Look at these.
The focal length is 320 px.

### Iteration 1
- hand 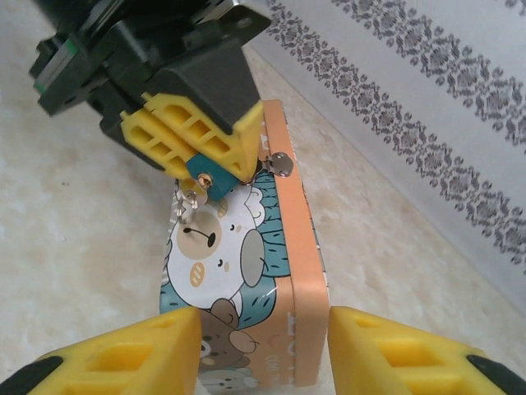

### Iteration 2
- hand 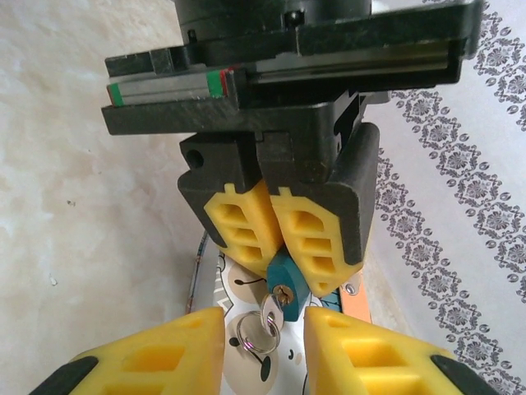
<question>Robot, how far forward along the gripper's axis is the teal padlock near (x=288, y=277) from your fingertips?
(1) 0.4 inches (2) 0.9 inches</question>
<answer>2</answer>
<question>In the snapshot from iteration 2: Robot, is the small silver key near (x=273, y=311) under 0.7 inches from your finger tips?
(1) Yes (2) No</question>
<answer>2</answer>
